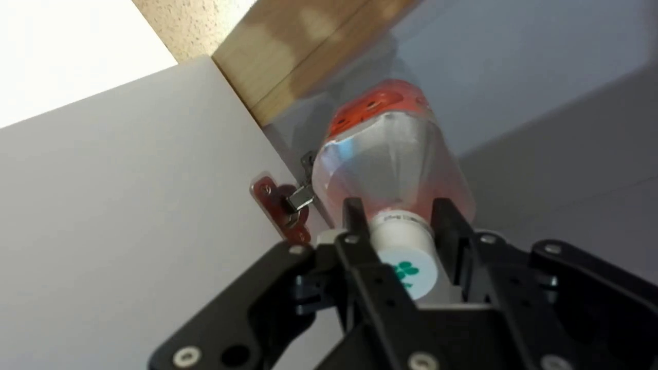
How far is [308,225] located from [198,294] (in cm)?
10.1

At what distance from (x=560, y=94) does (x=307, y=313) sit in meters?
0.442

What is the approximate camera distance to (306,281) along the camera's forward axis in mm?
115

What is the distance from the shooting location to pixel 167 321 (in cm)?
20.5

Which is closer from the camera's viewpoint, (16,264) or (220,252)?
(16,264)

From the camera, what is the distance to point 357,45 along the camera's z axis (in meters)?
0.233

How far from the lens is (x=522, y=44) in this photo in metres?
0.428

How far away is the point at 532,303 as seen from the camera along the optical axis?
0.088 metres

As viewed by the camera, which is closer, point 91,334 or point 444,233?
point 444,233

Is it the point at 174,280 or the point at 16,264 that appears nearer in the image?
the point at 16,264

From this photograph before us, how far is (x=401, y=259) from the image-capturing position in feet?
0.510

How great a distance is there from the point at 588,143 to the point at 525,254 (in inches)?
16.15

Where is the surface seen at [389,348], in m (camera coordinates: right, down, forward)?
(0.011, 0.031, 0.072)

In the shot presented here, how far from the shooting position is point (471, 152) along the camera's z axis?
1.679 feet

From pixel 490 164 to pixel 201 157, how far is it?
1.295 ft

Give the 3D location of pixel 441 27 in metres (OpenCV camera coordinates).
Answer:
(0.131, -0.189, 0.450)

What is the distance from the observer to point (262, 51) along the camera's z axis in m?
0.261
